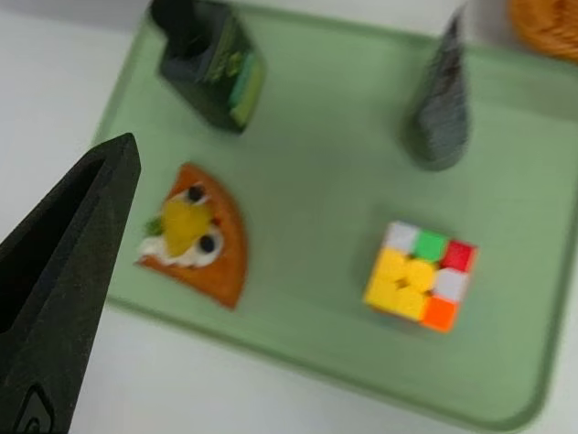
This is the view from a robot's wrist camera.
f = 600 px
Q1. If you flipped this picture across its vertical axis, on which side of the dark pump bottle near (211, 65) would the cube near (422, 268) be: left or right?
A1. left

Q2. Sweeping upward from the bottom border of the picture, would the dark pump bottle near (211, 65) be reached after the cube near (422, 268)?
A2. yes

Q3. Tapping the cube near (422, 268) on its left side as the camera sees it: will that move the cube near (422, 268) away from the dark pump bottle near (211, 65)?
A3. yes

